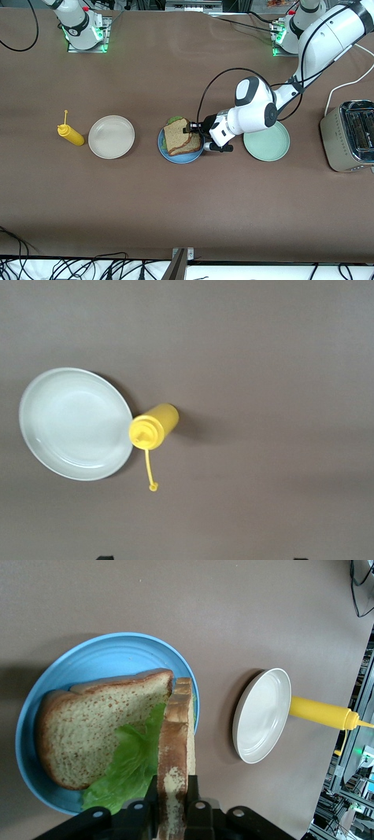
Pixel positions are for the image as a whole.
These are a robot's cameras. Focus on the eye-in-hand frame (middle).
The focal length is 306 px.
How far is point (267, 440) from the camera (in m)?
0.548
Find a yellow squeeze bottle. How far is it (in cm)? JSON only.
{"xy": [156, 428], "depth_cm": 39.5}
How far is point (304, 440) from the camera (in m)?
0.547
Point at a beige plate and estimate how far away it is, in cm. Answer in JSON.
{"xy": [75, 423], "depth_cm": 54.3}
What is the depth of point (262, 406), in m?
0.529
